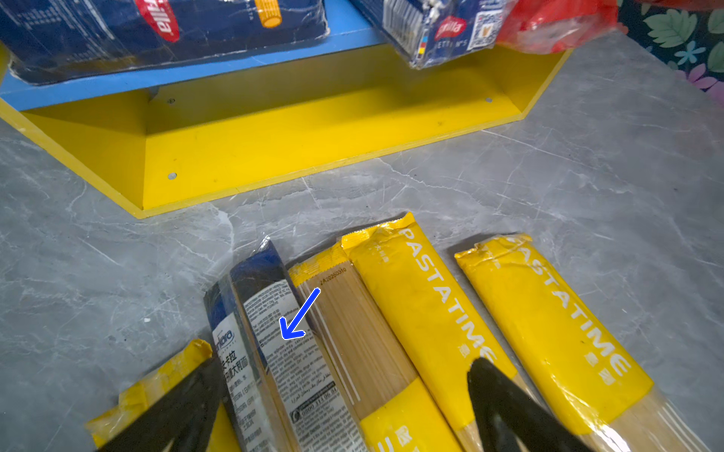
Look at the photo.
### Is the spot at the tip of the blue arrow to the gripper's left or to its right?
Left.

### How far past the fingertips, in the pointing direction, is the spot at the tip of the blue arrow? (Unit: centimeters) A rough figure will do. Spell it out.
Eight centimetres.

